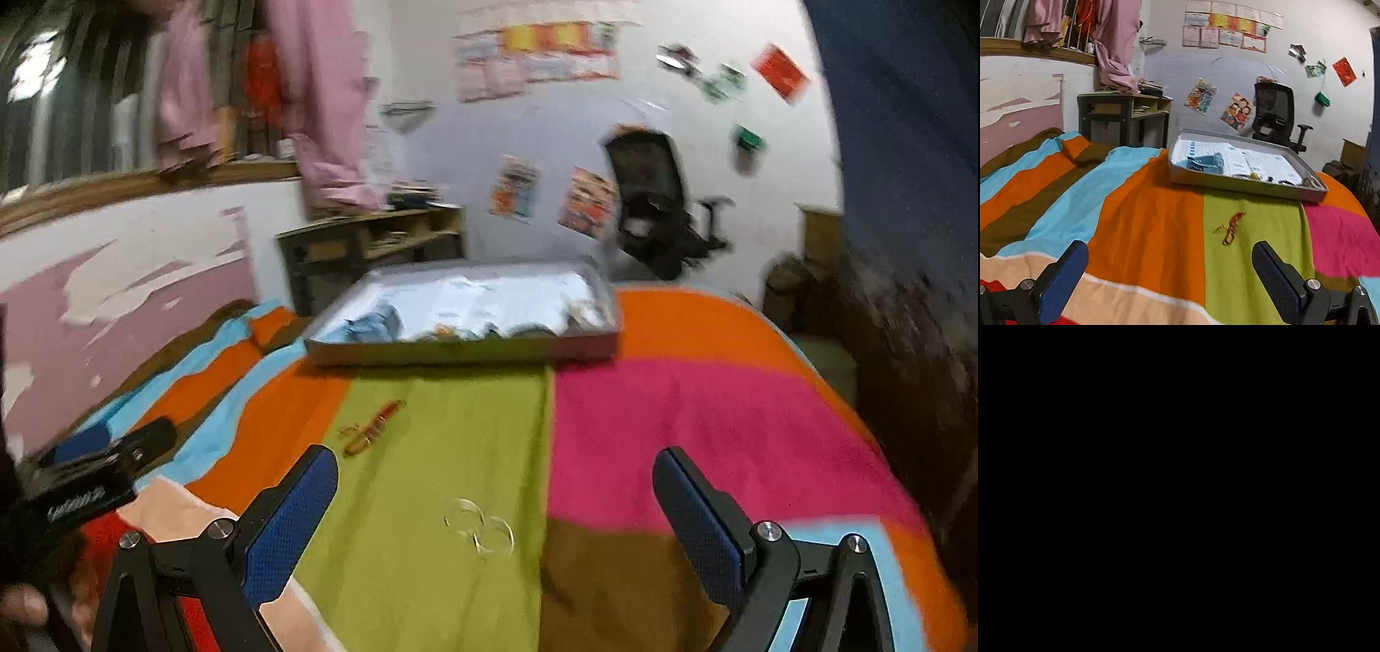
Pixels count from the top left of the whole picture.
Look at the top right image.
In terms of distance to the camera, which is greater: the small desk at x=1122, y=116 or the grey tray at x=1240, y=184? Between the small desk at x=1122, y=116 and the grey tray at x=1240, y=184, the one lying at greater depth is the small desk.
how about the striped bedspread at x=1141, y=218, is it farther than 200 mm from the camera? Yes
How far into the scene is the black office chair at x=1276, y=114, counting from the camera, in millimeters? The photo places the black office chair at x=1276, y=114 at a depth of 1577 mm.
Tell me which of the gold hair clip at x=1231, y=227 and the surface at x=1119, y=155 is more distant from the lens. Between the gold hair clip at x=1231, y=227 and the surface at x=1119, y=155, the more distant from the lens is the surface at x=1119, y=155.
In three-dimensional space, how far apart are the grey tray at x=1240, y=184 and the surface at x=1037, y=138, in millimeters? The straight-line distance between the grey tray at x=1240, y=184 and the surface at x=1037, y=138 is 930 mm.
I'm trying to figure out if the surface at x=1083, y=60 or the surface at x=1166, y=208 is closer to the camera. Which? Looking at the surface at x=1083, y=60 and the surface at x=1166, y=208, what sits nearer the lens is the surface at x=1166, y=208.
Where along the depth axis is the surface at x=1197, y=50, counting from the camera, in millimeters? The photo places the surface at x=1197, y=50 at a depth of 2009 mm.
